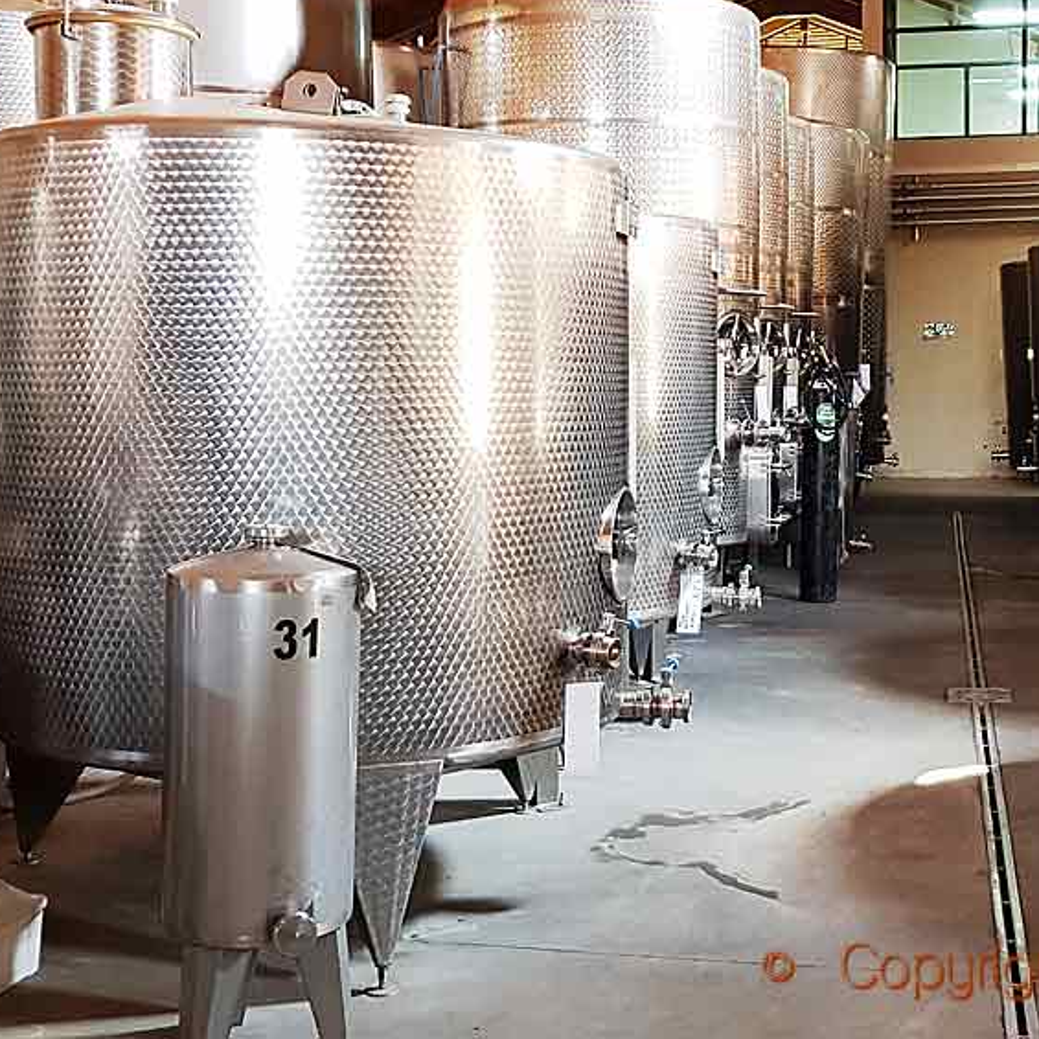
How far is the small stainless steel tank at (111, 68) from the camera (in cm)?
380.1
